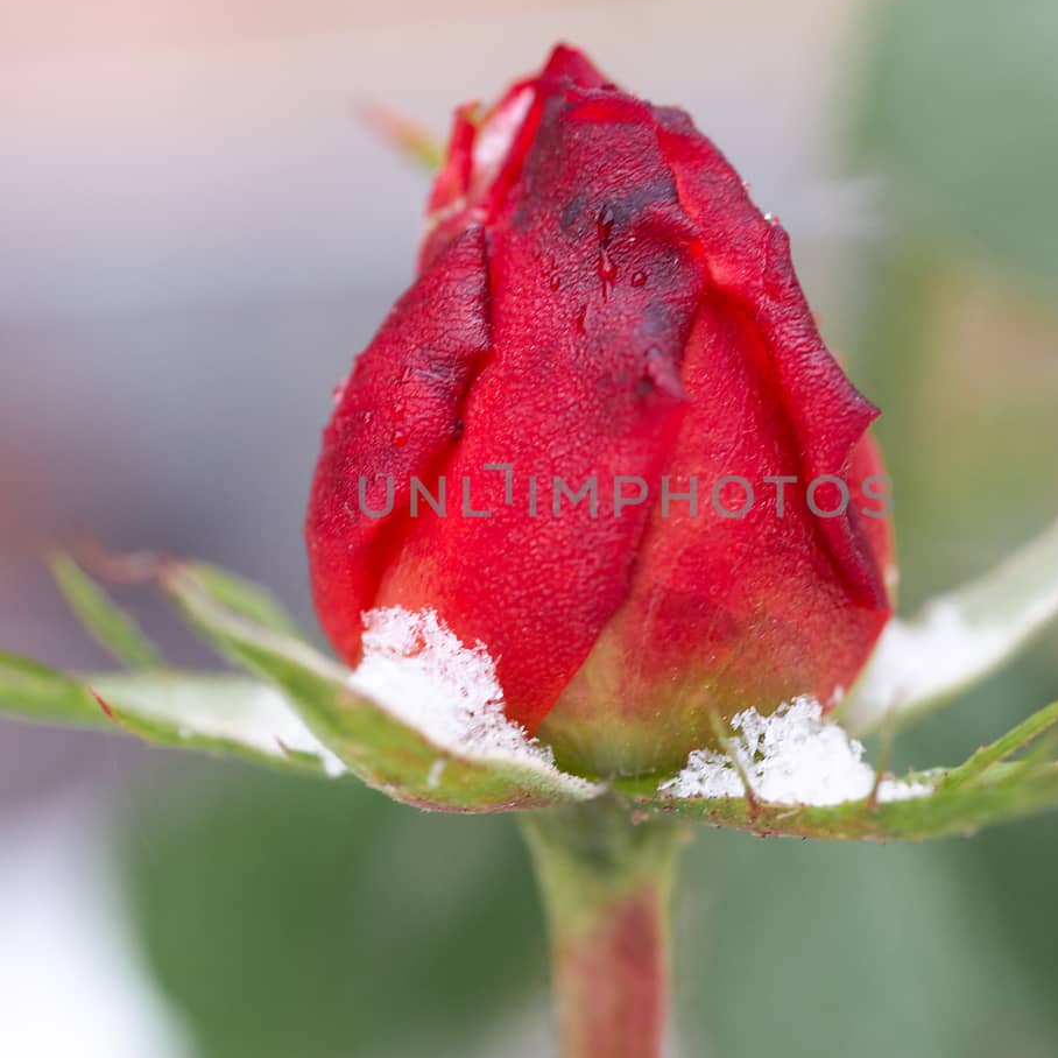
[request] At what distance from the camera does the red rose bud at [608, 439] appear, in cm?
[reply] Roughly 11.0 centimetres
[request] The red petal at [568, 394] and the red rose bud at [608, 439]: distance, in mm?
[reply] Roughly 3 millimetres
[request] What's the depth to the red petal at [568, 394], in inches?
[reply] Roughly 4.4 inches
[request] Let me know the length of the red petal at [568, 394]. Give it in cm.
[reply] Roughly 2.7 centimetres
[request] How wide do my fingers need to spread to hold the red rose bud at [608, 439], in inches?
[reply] Roughly 0.9 inches
